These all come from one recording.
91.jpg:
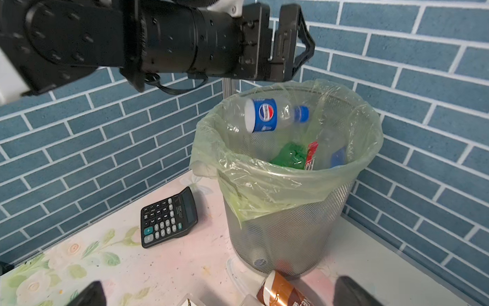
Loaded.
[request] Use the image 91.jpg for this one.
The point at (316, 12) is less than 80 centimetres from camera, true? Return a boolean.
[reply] true
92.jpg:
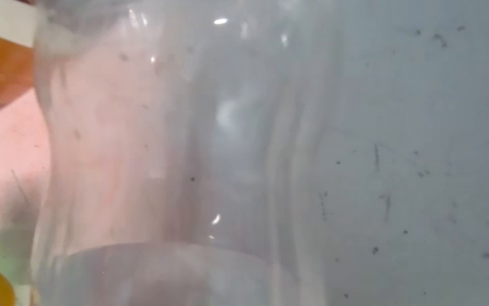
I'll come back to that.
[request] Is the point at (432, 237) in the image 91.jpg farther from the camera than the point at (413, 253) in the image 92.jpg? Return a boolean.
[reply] true
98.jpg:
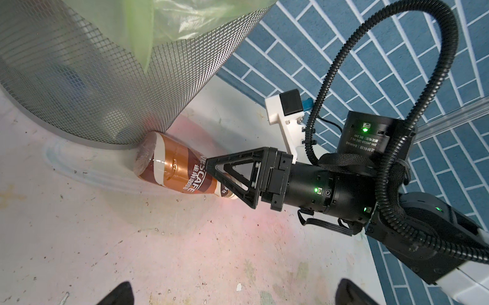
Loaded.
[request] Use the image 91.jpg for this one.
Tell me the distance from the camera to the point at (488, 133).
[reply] 37.9 centimetres
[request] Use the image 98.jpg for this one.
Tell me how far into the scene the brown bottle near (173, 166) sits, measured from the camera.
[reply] 24.7 centimetres
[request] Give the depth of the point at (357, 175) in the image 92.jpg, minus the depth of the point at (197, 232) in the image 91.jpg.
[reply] -44.0 centimetres
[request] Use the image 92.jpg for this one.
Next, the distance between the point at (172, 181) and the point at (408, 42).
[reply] 8.5 centimetres
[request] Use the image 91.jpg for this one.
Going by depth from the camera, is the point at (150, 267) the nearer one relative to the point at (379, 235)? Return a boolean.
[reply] true
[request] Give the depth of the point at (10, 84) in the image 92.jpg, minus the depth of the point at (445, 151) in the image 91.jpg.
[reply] -33.0 centimetres
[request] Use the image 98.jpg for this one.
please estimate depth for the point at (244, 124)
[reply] 48.2 centimetres
